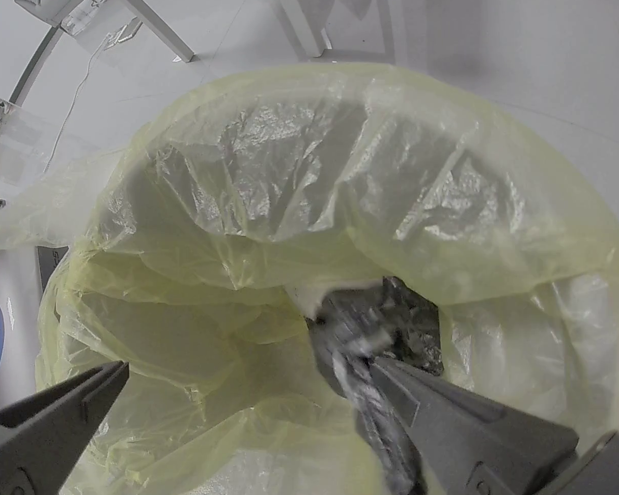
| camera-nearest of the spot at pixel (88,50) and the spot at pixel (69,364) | the spot at pixel (69,364) |
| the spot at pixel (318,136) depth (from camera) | 3.4 inches |
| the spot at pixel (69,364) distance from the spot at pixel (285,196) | 5.7 inches |
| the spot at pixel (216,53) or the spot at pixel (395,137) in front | the spot at pixel (395,137) |
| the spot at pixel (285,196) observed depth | 3.8 inches |
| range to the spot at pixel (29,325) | 5.9 inches |
